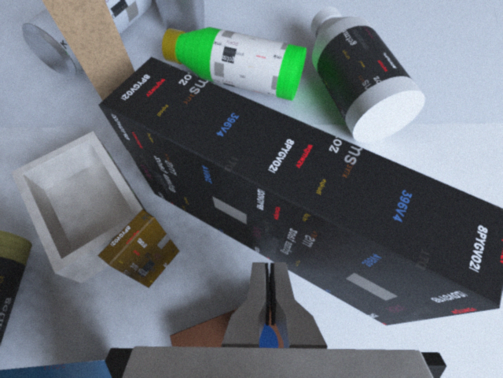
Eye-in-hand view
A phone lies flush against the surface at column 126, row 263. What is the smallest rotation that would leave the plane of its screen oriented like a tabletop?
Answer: 90 degrees.
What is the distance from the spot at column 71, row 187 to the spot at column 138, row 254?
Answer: 11.1 cm.
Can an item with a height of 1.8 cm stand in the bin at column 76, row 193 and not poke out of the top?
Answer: Yes.
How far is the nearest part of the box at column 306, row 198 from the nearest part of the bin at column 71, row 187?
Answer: 1.2 cm.
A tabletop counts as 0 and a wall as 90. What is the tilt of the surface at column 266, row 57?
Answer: 29 degrees.
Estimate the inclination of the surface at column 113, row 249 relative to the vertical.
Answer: 90 degrees.
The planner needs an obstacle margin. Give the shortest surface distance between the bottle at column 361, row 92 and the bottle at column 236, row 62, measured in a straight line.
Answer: 0.6 cm.
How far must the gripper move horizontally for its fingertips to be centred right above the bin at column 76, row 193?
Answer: 14.2 cm.
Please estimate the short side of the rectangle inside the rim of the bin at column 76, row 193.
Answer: 4.9 cm.
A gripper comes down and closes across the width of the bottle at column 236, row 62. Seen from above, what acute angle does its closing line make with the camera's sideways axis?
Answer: 72 degrees.
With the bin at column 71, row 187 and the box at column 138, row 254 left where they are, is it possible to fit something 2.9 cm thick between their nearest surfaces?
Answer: No.
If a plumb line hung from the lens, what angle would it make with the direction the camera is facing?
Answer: 28 degrees.
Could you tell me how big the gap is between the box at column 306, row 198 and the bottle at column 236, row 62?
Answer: 7.9 cm.
